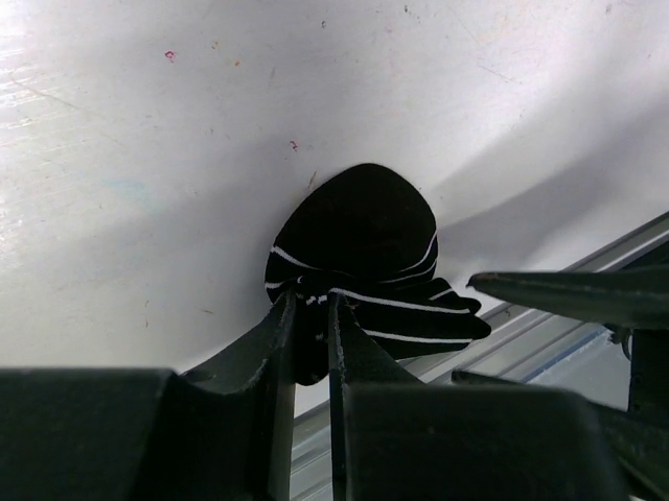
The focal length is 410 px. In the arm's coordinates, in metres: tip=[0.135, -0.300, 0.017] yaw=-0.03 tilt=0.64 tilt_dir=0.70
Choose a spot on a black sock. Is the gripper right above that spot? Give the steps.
Black sock: pixel (361, 235)
Going straight down, the gripper lands at: (316, 301)
Gap right in the picture ≈ 0.021 m
Gap up in the picture ≈ 0.020 m
Picture right, in the arm's axes = (cos(yaw), sin(yaw)) = (cos(-0.03), sin(-0.03)) = (1.000, -0.030)
Picture up, in the arm's axes = (-sin(yaw), cos(yaw)) = (0.030, 1.000)
Move = gap right × picture right + gap up × picture up = 0.021 × (1.000, -0.030) + 0.020 × (0.030, 1.000) = (0.022, 0.019) m
Goal = tip + move = (0.135, -0.300) + (0.022, 0.019) = (0.157, -0.281) m
Distance to move = √(0.022² + 0.019²) = 0.029 m
Lined up (within 0.02 m)? 0.029 ≥ 0.02, so no
